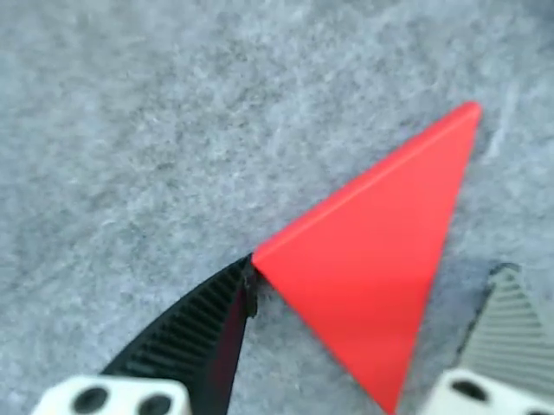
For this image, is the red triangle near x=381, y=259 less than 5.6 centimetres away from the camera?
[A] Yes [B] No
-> B
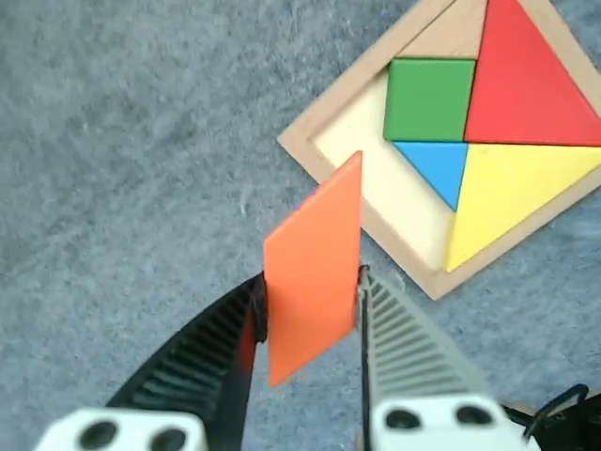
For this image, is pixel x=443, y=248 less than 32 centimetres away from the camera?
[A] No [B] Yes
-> B
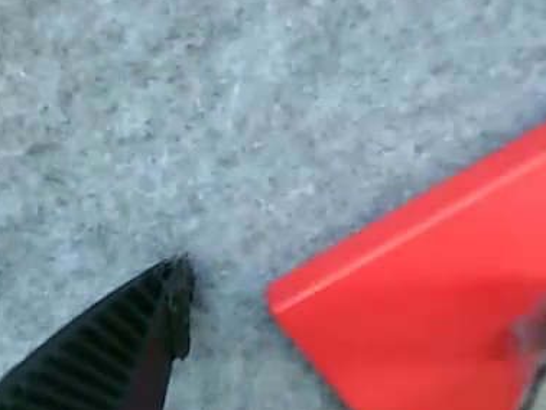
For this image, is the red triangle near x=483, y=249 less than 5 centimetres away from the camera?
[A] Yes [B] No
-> B
